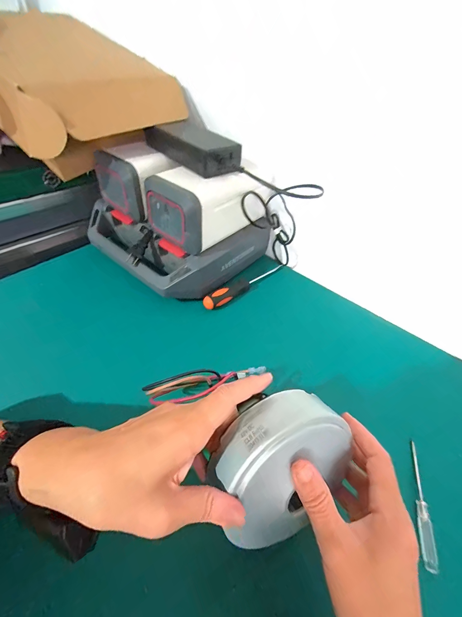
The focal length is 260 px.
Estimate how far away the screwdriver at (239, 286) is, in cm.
46.1
